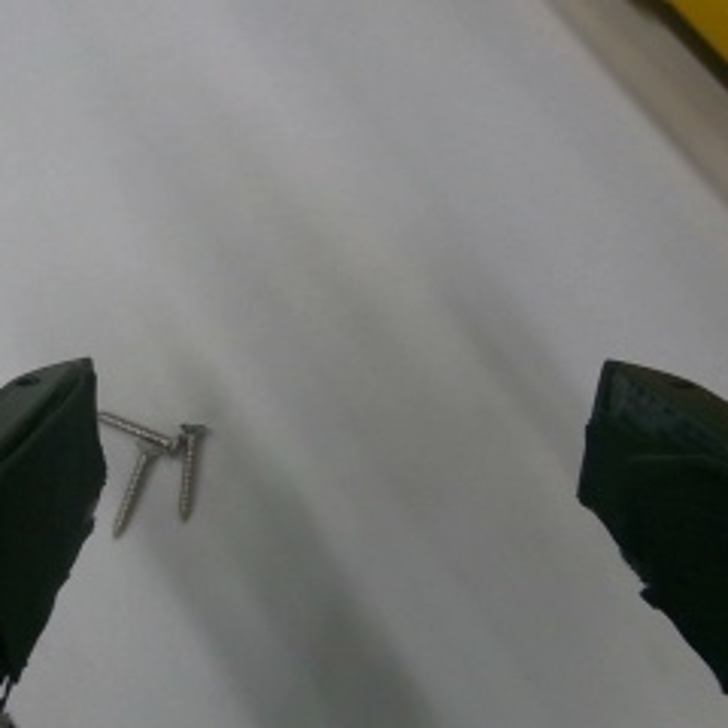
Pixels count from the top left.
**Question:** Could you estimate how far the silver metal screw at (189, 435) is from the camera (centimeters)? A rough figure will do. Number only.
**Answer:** 17

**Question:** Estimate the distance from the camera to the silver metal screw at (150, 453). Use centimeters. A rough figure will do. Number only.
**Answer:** 17

